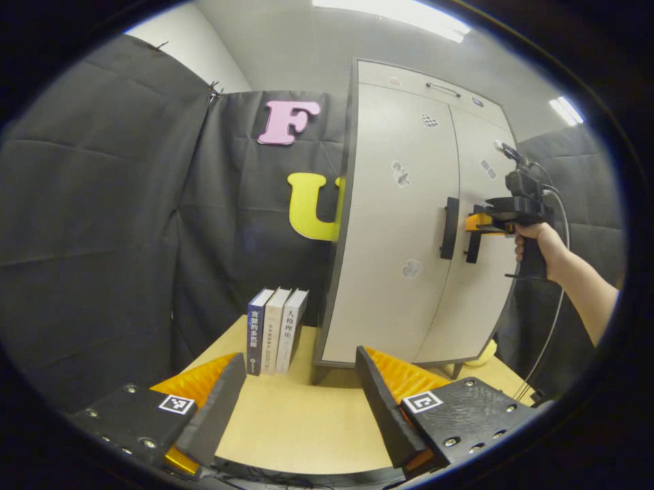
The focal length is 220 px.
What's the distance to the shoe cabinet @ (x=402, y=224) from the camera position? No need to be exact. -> That's 18 in.
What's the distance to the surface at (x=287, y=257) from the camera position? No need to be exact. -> That's 39 in.
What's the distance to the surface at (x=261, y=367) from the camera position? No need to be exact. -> That's 20 in.
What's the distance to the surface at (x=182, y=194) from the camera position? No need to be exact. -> That's 35 in.
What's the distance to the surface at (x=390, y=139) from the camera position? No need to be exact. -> That's 17 in.
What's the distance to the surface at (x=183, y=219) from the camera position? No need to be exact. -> That's 35 in.
